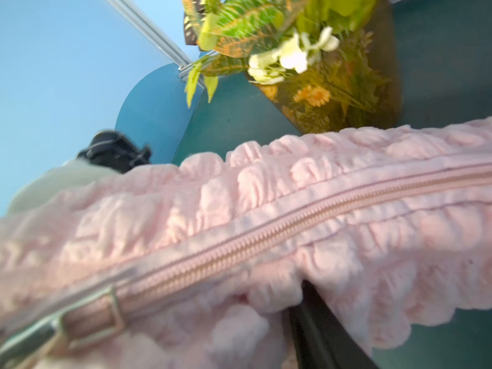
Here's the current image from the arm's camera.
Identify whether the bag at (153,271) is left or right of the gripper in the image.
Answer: left
